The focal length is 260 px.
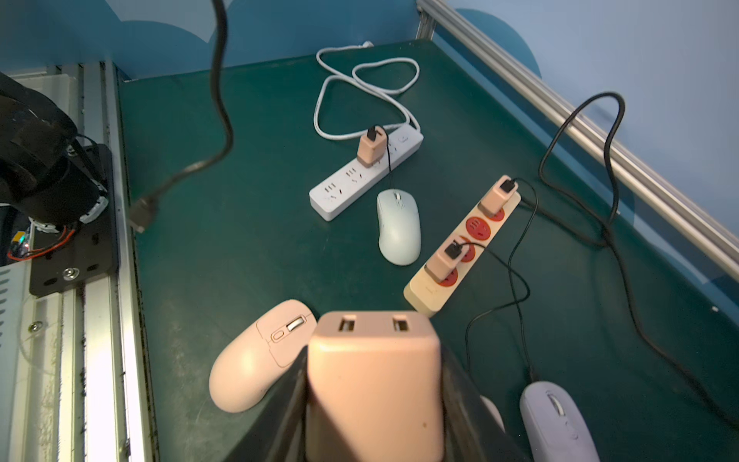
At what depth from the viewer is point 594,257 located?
0.424m

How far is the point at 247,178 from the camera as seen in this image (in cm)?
40.2

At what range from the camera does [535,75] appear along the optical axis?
55.4cm

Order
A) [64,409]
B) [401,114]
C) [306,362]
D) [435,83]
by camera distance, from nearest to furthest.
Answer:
[306,362] < [64,409] < [401,114] < [435,83]

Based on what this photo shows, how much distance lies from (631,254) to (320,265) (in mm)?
520

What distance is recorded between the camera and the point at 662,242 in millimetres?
438

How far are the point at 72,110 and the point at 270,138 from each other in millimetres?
311

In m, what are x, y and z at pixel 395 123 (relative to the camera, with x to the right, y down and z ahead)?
(0.055, -0.183, 0.530)

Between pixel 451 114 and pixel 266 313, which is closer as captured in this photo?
pixel 266 313

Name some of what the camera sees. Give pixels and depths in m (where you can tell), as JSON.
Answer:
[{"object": "charger", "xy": [373, 360], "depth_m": 0.076}, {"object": "white strip", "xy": [360, 175], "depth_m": 0.404}, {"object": "plug", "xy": [141, 211]}]

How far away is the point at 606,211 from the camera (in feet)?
1.576

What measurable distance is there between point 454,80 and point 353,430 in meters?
0.737

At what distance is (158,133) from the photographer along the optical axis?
16.60 inches

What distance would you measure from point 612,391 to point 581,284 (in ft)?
0.434

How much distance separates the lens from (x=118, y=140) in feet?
1.308

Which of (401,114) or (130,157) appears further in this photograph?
(401,114)

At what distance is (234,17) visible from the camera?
49.7 centimetres

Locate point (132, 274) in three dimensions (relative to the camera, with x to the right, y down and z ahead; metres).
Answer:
(-0.278, 0.060, 0.303)
